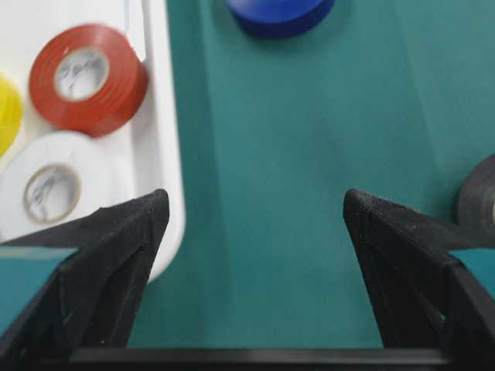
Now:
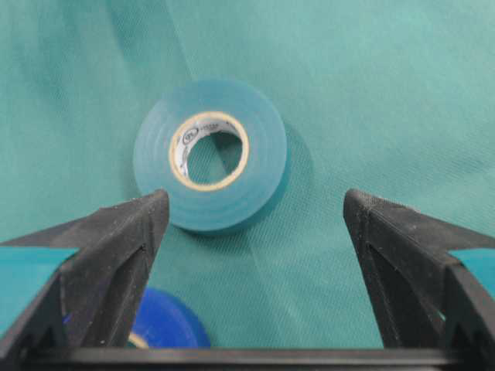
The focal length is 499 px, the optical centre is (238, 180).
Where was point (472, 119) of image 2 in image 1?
out of view
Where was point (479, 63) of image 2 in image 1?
out of view
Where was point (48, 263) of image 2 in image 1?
on the gripper
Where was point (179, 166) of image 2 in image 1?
out of view
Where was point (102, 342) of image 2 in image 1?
on the gripper
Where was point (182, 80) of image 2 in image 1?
out of view
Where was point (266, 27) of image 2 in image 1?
out of view
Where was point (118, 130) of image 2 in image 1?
out of view
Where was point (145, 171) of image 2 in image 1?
out of view
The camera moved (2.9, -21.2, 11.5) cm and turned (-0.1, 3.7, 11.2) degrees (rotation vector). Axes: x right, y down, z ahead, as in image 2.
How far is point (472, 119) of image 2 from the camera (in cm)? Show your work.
Match in image 1: out of view, so can't triangulate
Depth by eye ≈ 22.0 cm
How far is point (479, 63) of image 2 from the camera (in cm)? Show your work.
Match in image 1: out of view, so can't triangulate
Depth by eye ≈ 22.6 cm
